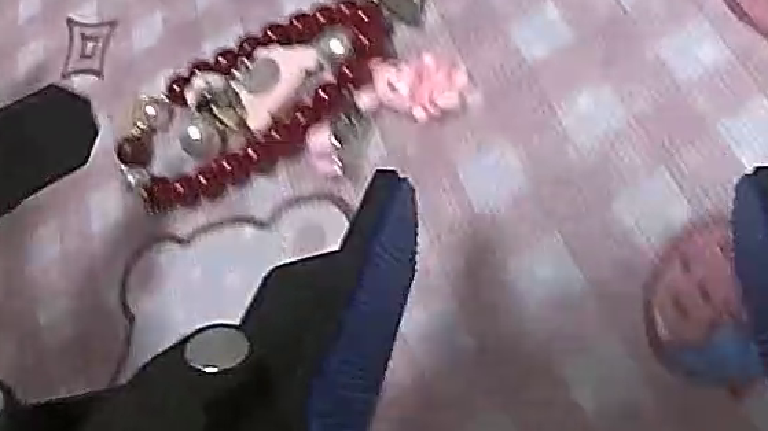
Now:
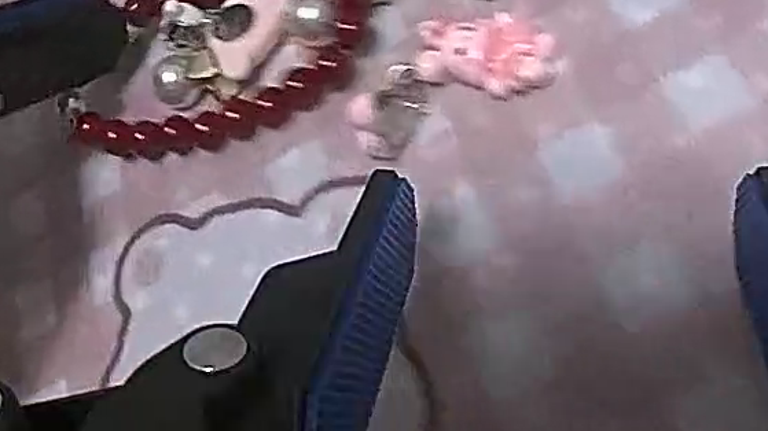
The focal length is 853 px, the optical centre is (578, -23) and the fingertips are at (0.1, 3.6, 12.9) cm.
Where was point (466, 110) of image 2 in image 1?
[398, 135]
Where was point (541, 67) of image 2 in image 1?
[457, 98]
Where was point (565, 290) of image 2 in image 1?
[482, 286]
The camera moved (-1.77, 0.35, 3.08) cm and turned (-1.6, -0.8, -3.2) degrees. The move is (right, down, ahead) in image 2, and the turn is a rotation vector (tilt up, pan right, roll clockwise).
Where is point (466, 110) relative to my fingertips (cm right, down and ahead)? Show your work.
Same point in image 1: (398, 135)
Lens distortion: small
Without the rotation = (398, 135) rotated by (1.6, 0.8, 3.2) degrees = (403, 100)
Parallax in x = 403 − 466 = -63 px
Pixels from centre = 403 − 578 = -175 px
Depth = (focal length × move right − pixels from centre × move ahead) / parallax = (853 × (-1.77) − (-175) × 3.08) / (-63) = (-1509.81 − (-539)) / (-63) = -970.81 / (-63) = 15.4 cm
Right of the camera = (x − centre x) × depth / focal length = (466 − 578) × 15.4 / 853 = -2.0 cm
Down from the camera = (y − centre y) × depth / focal length = (110 − (-23)) × 15.4 / 853 = 2.4 cm
Offset = (right, down, depth) − fingertips = (-2.0, 2.4, 15.4) − (0.1, 3.6, 12.9) = (-2.1, -1.2, 2.5) cm
Would the fingertips close on that exact spot? no
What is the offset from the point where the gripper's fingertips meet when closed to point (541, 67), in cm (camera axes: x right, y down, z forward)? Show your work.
Same point in image 1: (457, 98)
Lens distortion: small
Without the rotation = (457, 98) rotated by (1.6, 0.8, 3.2) degrees = (464, 67)
Parallax in x = 464 − 541 = -77 px
Pixels from centre = 464 − 578 = -114 px
Depth = (focal length × move right − pixels from centre × move ahead) / parallax = (853 × (-1.77) − (-114) × 3.08) / (-77) = (-1509.81 − (-351.12)) / (-77) = -1158.69 / (-77) = 15.0 cm
Right of the camera = (x − centre x) × depth / focal length = (541 − 578) × 15.0 / 853 = -0.7 cm
Down from the camera = (y − centre y) × depth / focal length = (67 − (-23)) × 15.0 / 853 = 1.6 cm
Offset = (right, down, depth) − fingertips = (-0.7, 1.6, 15.0) − (0.1, 3.6, 12.9) = (-0.8, -2.0, 2.1) cm
Would the fingertips close on that exact spot? no
